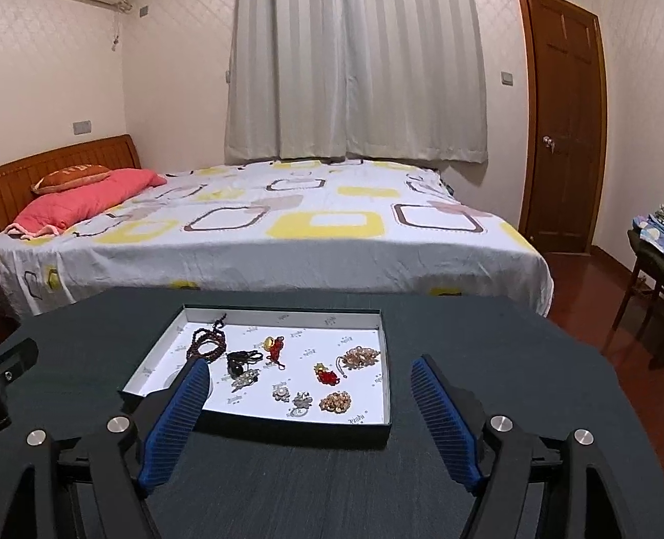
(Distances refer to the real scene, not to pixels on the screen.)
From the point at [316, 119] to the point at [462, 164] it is 0.98 m.
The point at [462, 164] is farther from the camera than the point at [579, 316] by 0.56 m.
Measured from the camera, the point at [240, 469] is 0.27 m away.
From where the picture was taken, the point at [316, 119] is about 1.79 m away.
